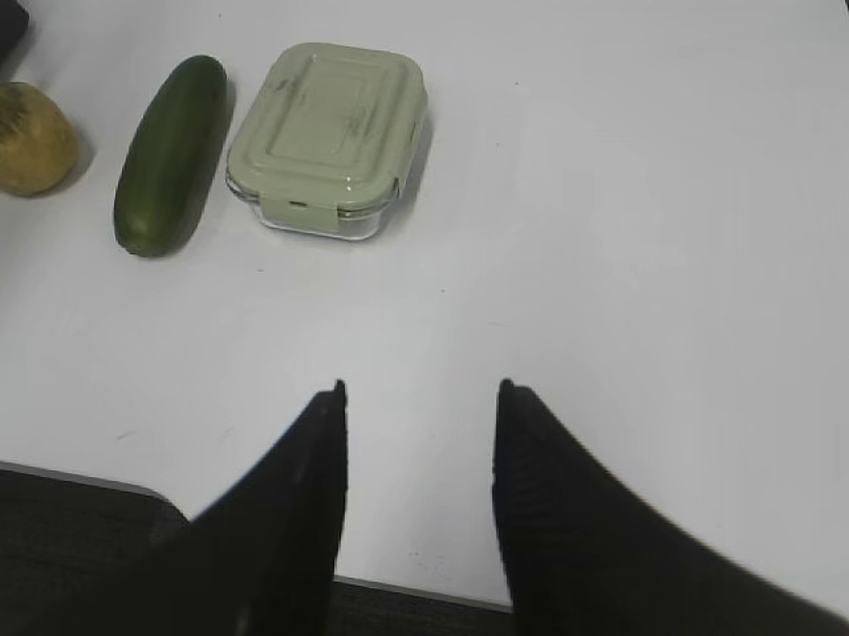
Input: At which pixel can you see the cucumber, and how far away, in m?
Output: x=170, y=151, 0.413m
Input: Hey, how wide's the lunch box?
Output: about 0.110m
